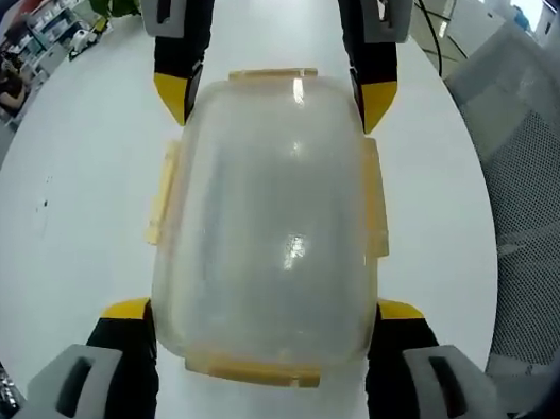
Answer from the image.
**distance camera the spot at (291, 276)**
10.2 centimetres

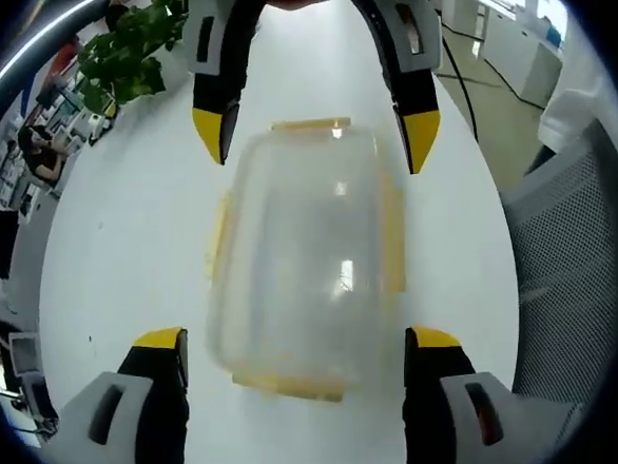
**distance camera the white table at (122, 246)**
26.5 centimetres

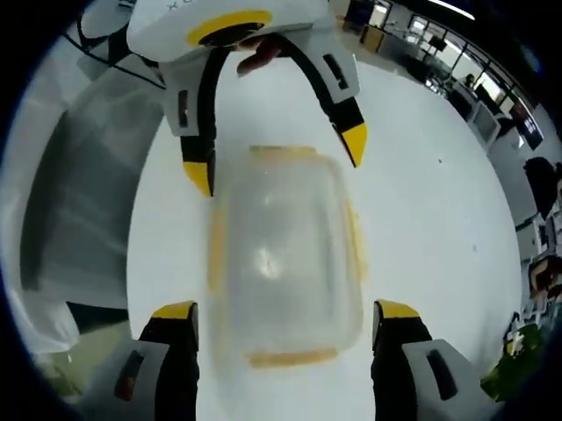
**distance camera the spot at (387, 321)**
6.9 centimetres

